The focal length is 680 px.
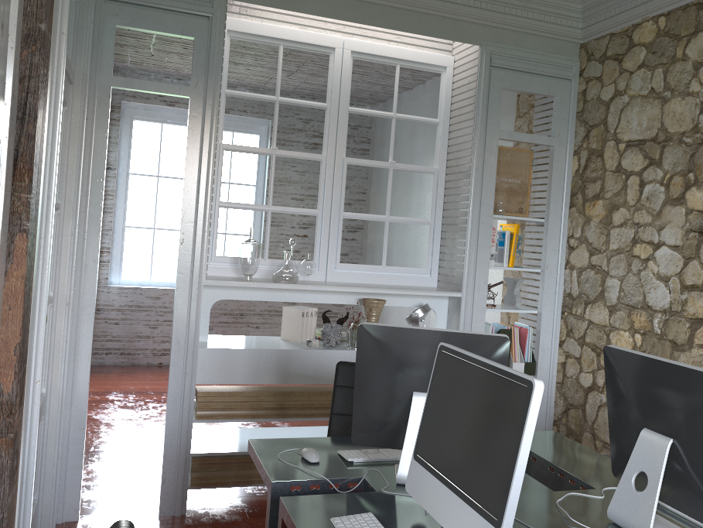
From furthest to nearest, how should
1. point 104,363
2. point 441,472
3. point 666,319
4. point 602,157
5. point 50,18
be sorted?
point 104,363 → point 602,157 → point 666,319 → point 50,18 → point 441,472

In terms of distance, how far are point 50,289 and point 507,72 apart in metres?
2.75

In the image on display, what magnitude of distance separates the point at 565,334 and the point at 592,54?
1.70 m

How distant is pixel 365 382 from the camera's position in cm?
224

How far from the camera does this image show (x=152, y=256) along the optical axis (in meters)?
7.23

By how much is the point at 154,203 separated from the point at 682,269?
5.39m

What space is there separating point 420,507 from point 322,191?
2389 millimetres

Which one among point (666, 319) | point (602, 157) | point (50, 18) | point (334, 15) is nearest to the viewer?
point (50, 18)

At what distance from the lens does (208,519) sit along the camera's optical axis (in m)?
3.55

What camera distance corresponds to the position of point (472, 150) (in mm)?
3985

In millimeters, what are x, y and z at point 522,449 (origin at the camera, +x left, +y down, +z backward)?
(-363, 392, -1460)

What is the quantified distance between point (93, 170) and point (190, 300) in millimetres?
790

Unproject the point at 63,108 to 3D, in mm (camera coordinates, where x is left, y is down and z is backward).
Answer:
(1274, -689, -3031)

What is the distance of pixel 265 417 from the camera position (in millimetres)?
3701

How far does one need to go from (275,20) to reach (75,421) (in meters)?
2.44

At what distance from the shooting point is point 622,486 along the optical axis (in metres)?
1.94

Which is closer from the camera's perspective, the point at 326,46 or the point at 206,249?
the point at 206,249

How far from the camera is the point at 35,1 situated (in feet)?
5.85

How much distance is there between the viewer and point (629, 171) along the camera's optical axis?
12.2ft

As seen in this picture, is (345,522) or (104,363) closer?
(345,522)

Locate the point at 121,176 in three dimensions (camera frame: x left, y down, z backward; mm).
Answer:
(2366, -896, -7060)

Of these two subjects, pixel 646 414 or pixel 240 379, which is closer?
pixel 646 414

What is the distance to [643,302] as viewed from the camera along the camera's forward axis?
3.56 metres
